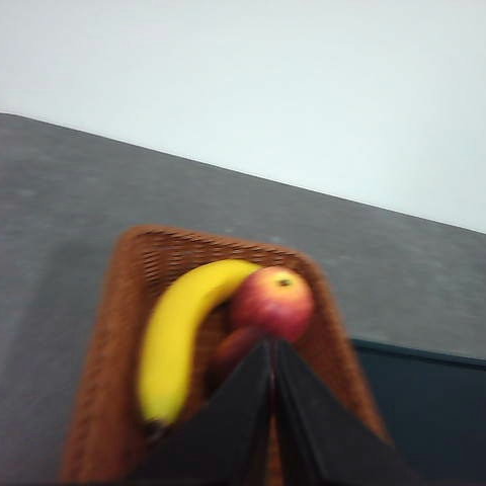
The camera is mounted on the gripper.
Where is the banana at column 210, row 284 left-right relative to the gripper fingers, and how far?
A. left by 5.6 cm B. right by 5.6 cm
A. left by 5.6 cm
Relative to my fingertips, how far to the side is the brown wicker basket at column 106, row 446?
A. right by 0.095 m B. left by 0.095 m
B. left by 0.095 m
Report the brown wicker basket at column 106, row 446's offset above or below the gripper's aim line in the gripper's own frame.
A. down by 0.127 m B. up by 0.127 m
A. down by 0.127 m
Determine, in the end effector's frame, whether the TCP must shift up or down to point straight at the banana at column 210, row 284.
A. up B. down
B. down
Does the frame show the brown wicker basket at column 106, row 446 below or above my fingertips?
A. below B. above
A. below
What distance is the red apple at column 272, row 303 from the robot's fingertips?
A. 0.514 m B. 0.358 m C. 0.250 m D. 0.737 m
C. 0.250 m
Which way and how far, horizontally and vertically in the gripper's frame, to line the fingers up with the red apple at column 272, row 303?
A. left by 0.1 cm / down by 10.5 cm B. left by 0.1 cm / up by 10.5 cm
A. left by 0.1 cm / down by 10.5 cm
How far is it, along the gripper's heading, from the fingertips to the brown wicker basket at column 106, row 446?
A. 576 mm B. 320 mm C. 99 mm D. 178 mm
C. 99 mm
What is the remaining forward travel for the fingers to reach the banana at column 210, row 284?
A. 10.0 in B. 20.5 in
A. 10.0 in
